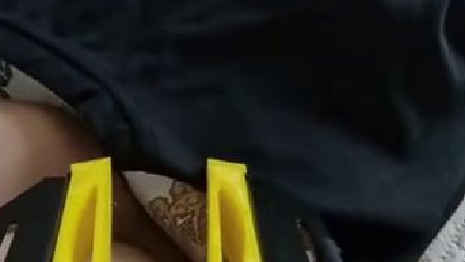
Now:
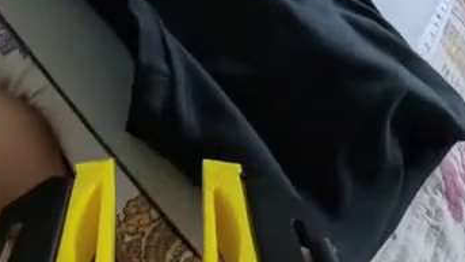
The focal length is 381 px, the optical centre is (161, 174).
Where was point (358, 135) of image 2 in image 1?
[407, 58]
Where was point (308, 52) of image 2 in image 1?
out of view
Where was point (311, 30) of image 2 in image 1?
out of view
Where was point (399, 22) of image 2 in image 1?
out of view
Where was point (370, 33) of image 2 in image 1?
out of view
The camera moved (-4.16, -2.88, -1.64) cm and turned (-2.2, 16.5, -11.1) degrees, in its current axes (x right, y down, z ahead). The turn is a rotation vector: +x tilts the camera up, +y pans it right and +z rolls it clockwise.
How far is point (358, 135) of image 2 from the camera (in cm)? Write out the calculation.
Same point in image 1: (407, 58)
Lens distortion: too large to triangulate
Depth by eye ≈ 26.4 cm
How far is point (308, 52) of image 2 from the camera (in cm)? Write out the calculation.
Same point in image 1: out of view, so can't triangulate
Depth by eye ≈ 25.7 cm
